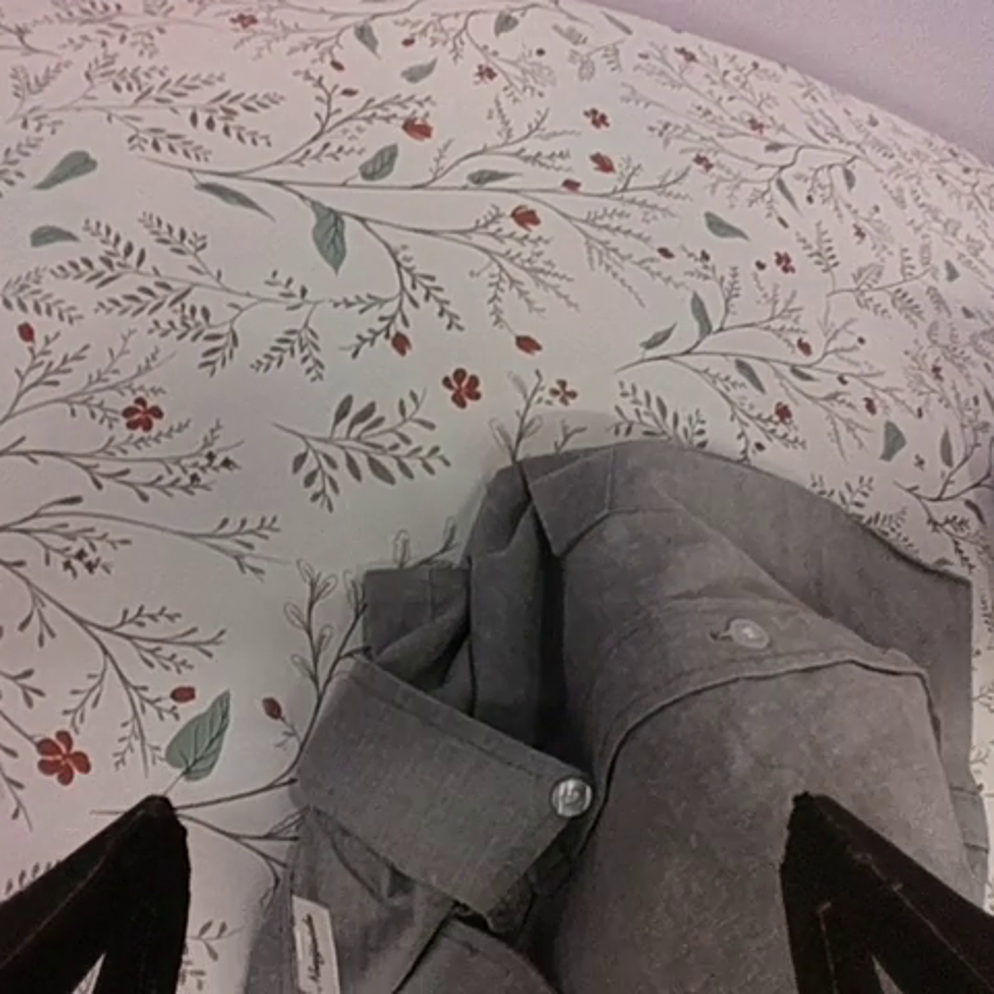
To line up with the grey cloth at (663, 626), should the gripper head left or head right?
right
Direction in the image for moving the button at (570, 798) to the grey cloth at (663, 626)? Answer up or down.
up
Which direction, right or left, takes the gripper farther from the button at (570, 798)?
left
